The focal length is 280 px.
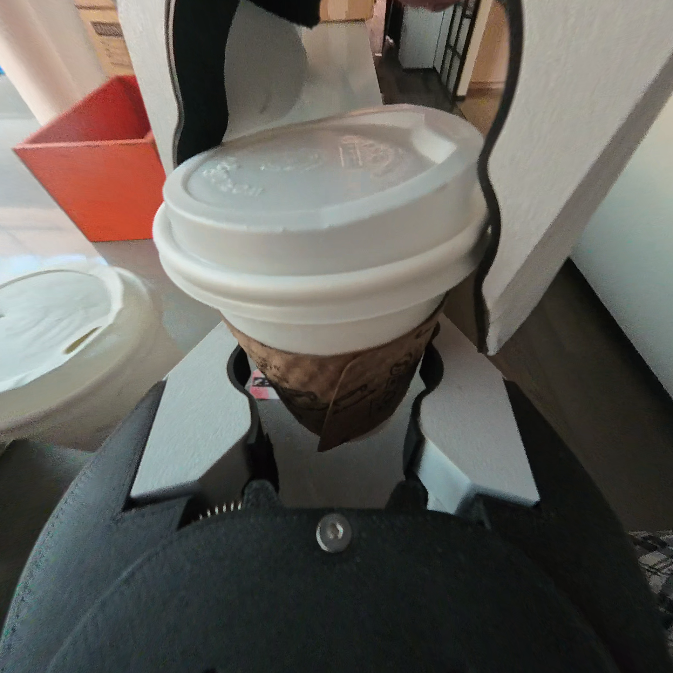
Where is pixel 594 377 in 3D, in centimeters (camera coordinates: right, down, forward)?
(127.9, 20.4, 139.8)

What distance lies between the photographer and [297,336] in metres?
0.065

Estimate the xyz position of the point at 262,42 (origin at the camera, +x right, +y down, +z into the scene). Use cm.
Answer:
(-2.3, -9.0, 8.7)

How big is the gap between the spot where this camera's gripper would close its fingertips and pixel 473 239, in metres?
0.099

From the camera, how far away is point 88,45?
1.476ft

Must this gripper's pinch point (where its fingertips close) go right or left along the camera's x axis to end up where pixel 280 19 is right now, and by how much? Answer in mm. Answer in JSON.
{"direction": "left", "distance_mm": 17}

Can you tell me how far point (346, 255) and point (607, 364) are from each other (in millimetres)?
1969

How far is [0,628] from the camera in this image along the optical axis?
14.6cm

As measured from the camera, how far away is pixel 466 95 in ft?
13.087

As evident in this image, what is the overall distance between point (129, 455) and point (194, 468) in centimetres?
1.7

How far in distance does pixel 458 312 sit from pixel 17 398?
66.58 inches

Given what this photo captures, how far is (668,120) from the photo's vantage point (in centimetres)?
129.0

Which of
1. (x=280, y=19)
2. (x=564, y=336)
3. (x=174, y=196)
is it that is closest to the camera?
(x=174, y=196)

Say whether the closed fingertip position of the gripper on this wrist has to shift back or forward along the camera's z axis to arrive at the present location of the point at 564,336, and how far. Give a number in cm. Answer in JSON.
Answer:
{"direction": "forward", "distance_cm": 139.8}

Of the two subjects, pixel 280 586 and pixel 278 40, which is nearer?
pixel 280 586

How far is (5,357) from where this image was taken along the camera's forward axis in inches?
4.33

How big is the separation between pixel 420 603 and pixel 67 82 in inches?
29.30

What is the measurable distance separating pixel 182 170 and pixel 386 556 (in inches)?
3.74

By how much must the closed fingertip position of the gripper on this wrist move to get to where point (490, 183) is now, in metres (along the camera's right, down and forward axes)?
(0.028, -0.012, -0.101)

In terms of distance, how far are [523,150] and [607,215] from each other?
7.340 ft

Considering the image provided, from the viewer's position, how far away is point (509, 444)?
68 millimetres

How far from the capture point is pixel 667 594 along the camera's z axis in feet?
0.764

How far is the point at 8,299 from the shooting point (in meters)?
0.128

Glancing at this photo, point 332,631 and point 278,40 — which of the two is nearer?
point 332,631

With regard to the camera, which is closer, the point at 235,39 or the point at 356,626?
the point at 356,626

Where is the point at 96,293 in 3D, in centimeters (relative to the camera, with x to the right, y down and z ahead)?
(-11.2, -2.0, 13.2)

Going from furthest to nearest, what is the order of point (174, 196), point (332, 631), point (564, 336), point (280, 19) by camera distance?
1. point (564, 336)
2. point (280, 19)
3. point (174, 196)
4. point (332, 631)
